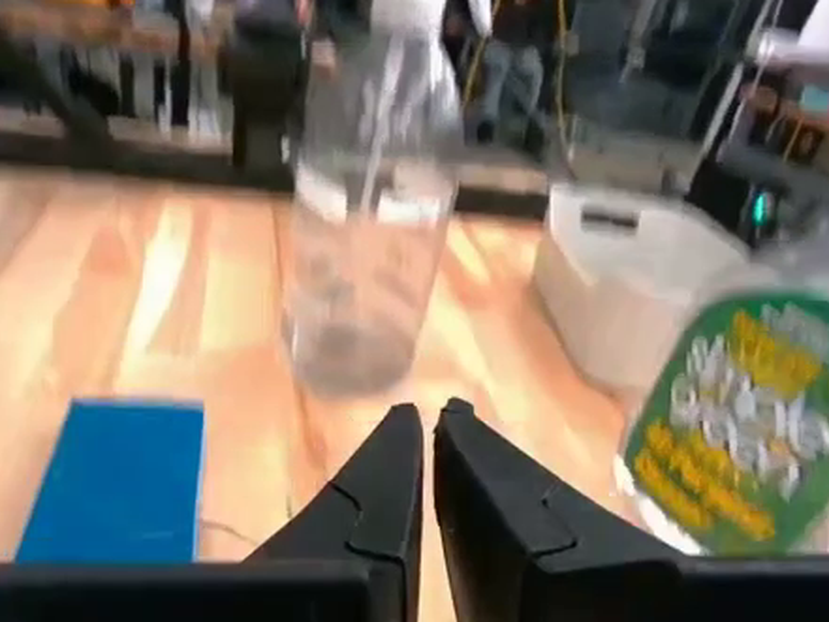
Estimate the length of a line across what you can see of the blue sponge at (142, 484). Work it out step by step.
Real size: about 6.4 cm
Endpoints: (43, 480), (199, 487)
Apparent size = sqrt((199 - 43)^2 + (487 - 480)^2) = 156 px
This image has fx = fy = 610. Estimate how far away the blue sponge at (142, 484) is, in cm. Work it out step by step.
Distance = focal length * real size / apparent size = 610 * 6.4 / 156 = 25.0 cm
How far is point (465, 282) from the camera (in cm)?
52.3
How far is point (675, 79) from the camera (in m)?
4.573
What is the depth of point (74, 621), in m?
0.036
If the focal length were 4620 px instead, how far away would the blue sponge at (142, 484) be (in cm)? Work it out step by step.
Distance = focal length * real size / apparent size = 4620 * 6.4 / 156 = 189.5 cm
